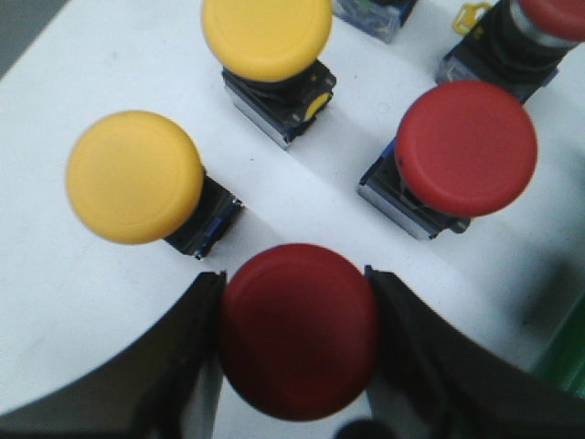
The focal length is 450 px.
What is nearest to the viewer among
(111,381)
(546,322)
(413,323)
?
(111,381)

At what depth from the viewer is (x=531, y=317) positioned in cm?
18.7

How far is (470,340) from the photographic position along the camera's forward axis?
86mm

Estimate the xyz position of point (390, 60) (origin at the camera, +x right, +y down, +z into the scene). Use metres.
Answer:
(0.045, -0.063, 0.206)

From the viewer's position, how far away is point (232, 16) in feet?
0.425

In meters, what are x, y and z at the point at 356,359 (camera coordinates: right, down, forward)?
(0.014, 0.035, 0.100)

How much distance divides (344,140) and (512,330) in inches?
4.18

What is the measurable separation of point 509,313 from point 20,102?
0.235m

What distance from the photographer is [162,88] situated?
0.682 ft

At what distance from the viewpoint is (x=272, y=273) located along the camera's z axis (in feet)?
0.338

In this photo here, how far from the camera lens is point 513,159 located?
0.399 ft

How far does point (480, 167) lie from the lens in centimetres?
12.2

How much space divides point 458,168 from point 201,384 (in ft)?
0.275

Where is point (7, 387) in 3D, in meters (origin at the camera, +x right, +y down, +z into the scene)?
(-0.120, 0.079, 0.189)

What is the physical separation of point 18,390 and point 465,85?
20.7 centimetres

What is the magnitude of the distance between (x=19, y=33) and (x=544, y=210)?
9.96 inches

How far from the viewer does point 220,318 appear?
0.103 meters

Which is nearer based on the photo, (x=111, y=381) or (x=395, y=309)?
(x=111, y=381)

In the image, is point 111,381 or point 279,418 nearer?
point 111,381

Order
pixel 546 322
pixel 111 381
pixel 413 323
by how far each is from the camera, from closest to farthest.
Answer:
pixel 111 381 → pixel 413 323 → pixel 546 322

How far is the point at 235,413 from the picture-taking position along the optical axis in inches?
7.29

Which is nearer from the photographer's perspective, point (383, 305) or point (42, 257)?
point (383, 305)

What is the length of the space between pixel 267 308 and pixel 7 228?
6.12 inches
